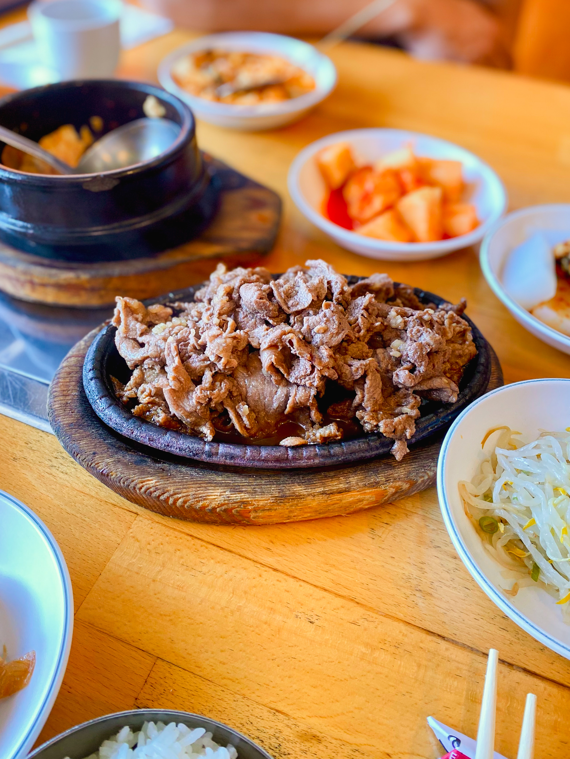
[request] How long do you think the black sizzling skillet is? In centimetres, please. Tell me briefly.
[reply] Looks like 23.0 cm.
